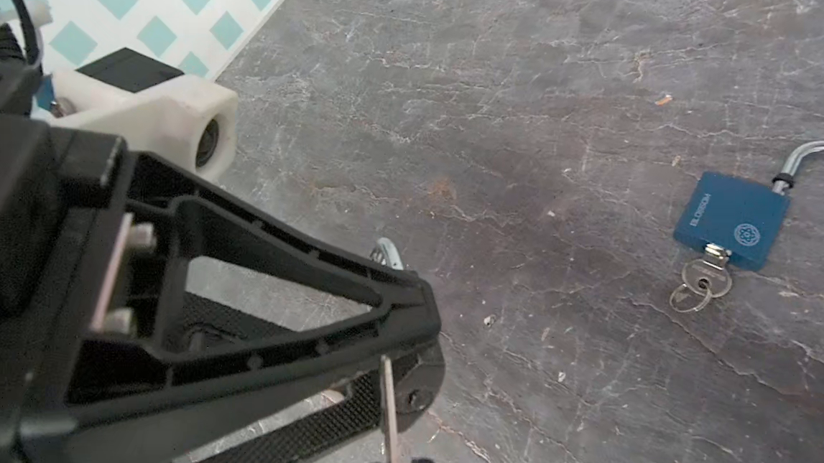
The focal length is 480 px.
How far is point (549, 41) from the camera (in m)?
0.336
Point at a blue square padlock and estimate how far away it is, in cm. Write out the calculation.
Position in the image: (736, 210)
Edge pixels: (719, 247), (747, 180)
Apparent span = sqrt((747 - 719)^2 + (247 - 180)^2) = 73 px
Actual span ≈ 3.5 cm
Distance = focal length * actual span / apparent span = 480 * 3.5 / 73 = 23.0 cm
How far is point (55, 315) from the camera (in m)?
0.079
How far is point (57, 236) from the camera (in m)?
0.091
